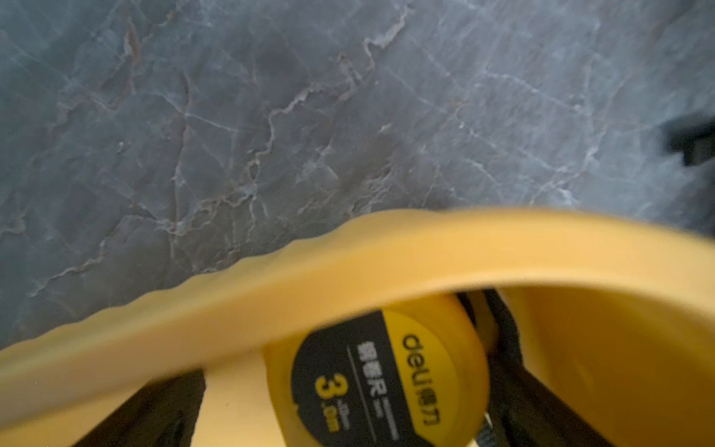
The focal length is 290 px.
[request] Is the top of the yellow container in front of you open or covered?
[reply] Open
[request] The yellow tape measure at [378, 389] — depth, in mm? Digits only.
[reply] 73
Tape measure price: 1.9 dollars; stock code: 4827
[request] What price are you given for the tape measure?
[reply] The tape measure's price is 1.9 dollars.
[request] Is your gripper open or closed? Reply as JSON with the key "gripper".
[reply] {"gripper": "open"}
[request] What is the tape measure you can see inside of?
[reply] A yellow container
[request] Determine the distance from the yellow tape measure at [378, 389] to the spot at [602, 51]. Give it in mm. Digits only.
[reply] 103
